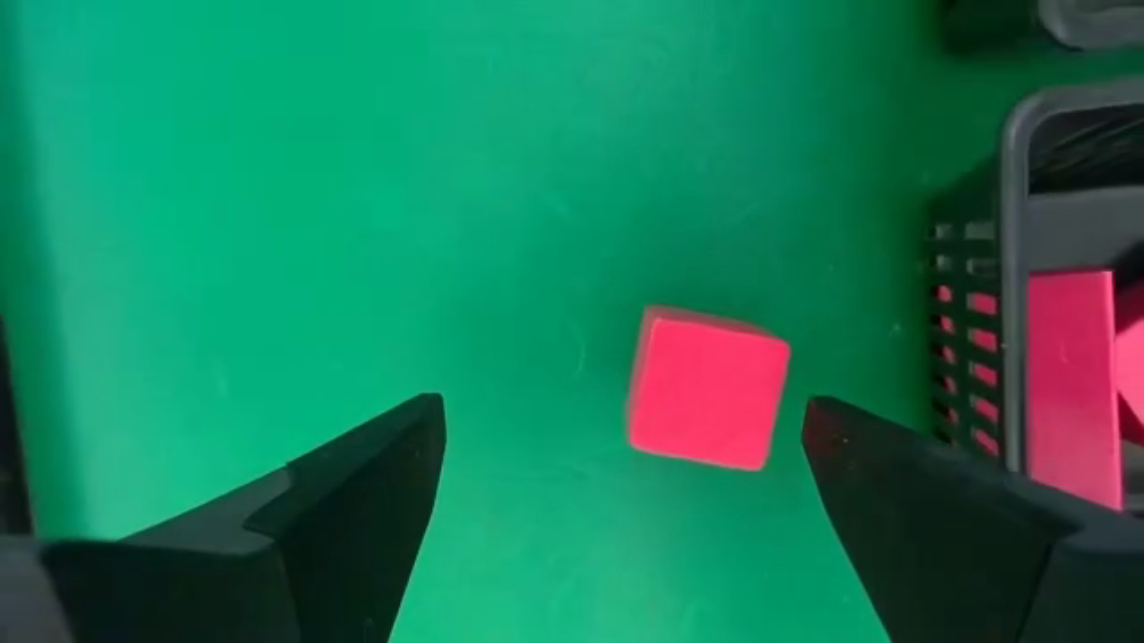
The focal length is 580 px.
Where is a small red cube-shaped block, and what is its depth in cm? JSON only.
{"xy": [708, 388], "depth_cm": 12.0}
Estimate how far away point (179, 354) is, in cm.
15.8
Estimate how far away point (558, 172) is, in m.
0.145
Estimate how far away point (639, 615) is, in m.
0.159
